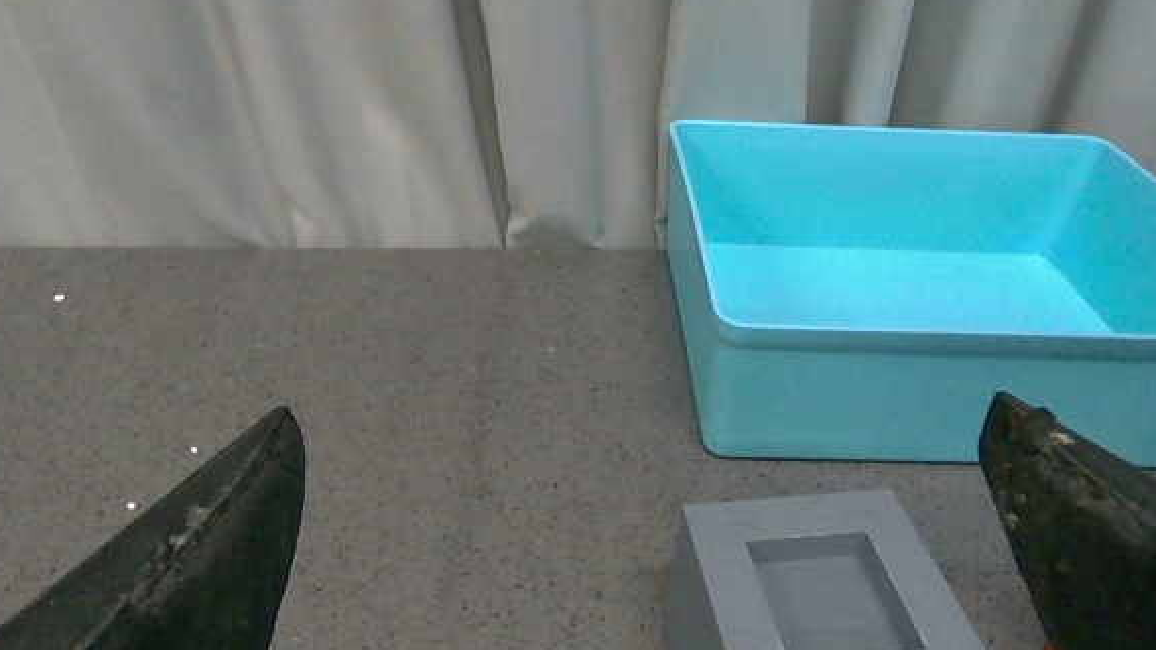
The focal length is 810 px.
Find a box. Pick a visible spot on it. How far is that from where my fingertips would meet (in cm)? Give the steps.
Where the fingertips would meet: at (637, 425), depth ≈ 10.2 cm
Box: at (815, 626), depth ≈ 29.8 cm
Ahead = object depth - fingertip depth = 29.8 - 10.2 = 19.6 cm
Right of the fingertips ≈ 8.6 cm
Down from the fingertips ≈ 11.1 cm
Straight-line distance = sqrt(ahead^2 + right^2 + down^2) = sqrt(19.6^2 + 8.6^2 + 11.1^2) = 24.1 cm
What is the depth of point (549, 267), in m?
0.61
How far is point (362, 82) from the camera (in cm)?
56.4
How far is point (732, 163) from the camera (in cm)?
59.8
